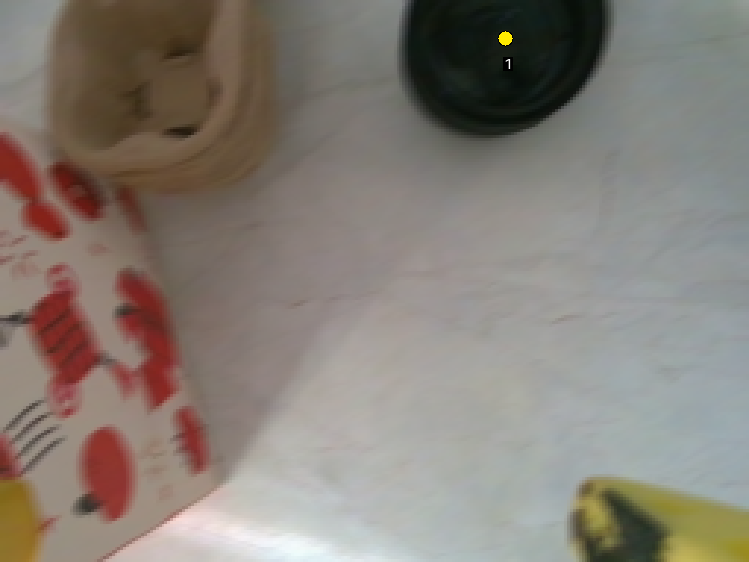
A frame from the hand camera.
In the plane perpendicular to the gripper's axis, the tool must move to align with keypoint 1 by 0.100 meters right and 0.069 meters up.
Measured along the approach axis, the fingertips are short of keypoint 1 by 0.229 meters.
